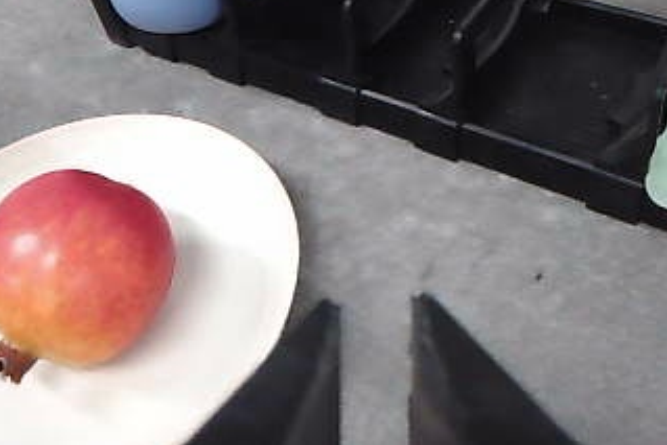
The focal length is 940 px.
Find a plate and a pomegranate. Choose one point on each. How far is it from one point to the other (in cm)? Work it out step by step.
Plate: at (212, 212), depth ≈ 44.5 cm
Pomegranate: at (67, 266), depth ≈ 36.4 cm
Gap across the image ≈ 4.3 cm
Depth gap = 44.5 − 36.4 = 8.1 cm
Distance = √(gap across the image² + depth gap²) = √(4.3² + 8.1²) = 9.2 cm
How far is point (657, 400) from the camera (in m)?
0.360
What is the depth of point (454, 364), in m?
0.104
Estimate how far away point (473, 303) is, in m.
0.401
